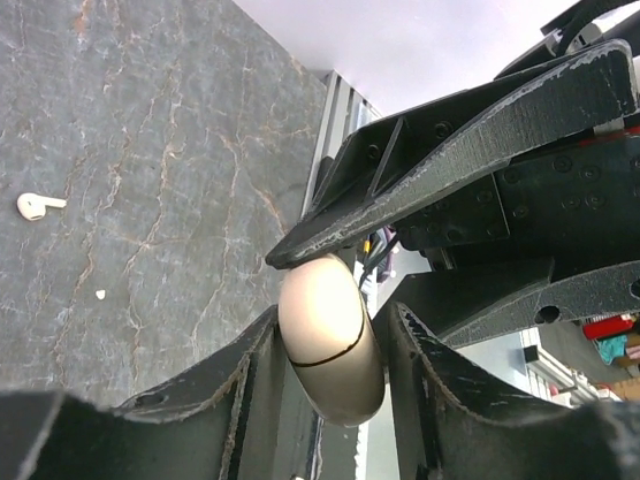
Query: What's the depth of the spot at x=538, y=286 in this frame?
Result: 0.154 m
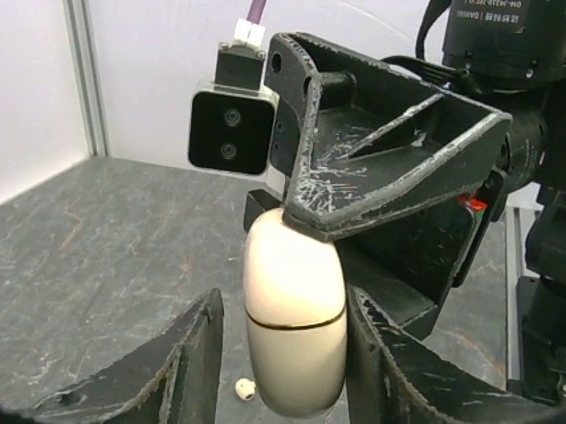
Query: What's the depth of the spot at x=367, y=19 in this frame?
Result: 0.731 m
